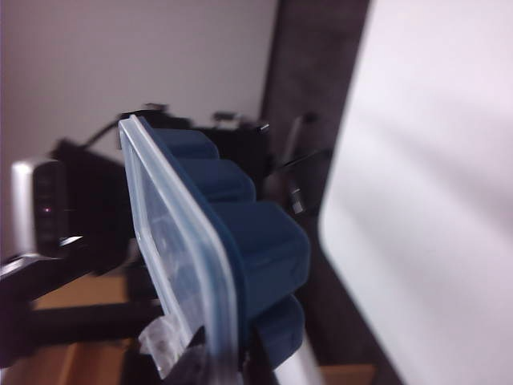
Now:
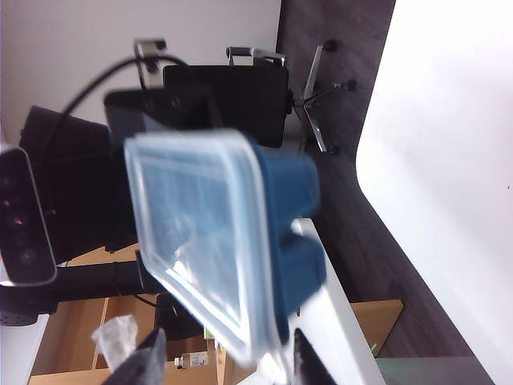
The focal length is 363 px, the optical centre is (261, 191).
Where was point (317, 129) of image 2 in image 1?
[295, 191]
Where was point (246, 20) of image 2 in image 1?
[233, 89]
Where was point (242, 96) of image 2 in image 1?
[225, 157]
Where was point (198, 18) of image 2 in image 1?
[189, 84]
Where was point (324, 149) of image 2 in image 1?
[302, 210]
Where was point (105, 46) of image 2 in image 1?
[97, 103]
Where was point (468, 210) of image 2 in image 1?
[406, 269]
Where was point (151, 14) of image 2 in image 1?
[145, 78]
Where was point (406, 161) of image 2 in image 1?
[361, 226]
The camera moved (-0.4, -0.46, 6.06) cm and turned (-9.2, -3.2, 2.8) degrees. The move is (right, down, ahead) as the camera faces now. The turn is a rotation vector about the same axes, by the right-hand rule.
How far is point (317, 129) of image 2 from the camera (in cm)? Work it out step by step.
Same point in image 1: (295, 191)
Lens distortion: small
With the camera's turn undone = (295, 191) rotated by (9.2, 3.2, -2.8) degrees = (315, 130)
Parallax in x = 315 − 317 = -2 px, too small to triangulate
Depth by eye ≈ 222.8 cm
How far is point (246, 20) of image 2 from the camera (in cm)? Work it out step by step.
Same point in image 1: (233, 89)
Lens distortion: small
With the camera's turn undone = (233, 89) rotated by (9.2, 3.2, -2.8) degrees = (246, 24)
Parallax in y = 24 − 20 = 4 px, too small to triangulate
Depth by eye ≈ 289.2 cm
